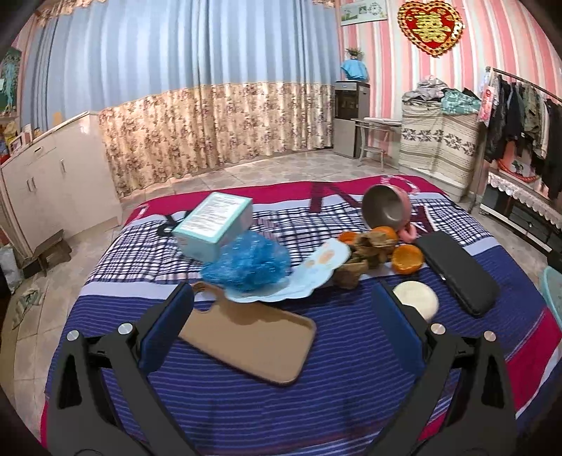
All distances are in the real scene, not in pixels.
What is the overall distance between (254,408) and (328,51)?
3.315 m

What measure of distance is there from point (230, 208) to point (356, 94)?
267.1 centimetres

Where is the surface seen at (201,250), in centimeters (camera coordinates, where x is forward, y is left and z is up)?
(26.3, 10.2, -3.5)

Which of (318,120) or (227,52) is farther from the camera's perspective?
(318,120)

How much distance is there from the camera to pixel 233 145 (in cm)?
229.1

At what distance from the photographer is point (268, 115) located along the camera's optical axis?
7.662 ft

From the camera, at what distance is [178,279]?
0.247m

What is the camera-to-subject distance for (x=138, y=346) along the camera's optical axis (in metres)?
0.055

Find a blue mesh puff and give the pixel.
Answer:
(246, 266)

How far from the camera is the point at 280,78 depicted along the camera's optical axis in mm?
2146

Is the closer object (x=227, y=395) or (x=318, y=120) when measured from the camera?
(x=227, y=395)

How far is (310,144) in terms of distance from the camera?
2779 mm

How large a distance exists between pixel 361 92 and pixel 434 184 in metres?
1.456

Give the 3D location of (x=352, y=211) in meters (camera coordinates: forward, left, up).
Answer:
(0.364, -0.125, 0.021)

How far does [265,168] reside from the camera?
229.9cm

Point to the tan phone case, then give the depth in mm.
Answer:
[253,340], 185 mm

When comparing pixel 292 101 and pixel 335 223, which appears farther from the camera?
pixel 292 101

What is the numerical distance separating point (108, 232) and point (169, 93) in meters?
1.391

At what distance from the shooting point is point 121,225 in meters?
1.381
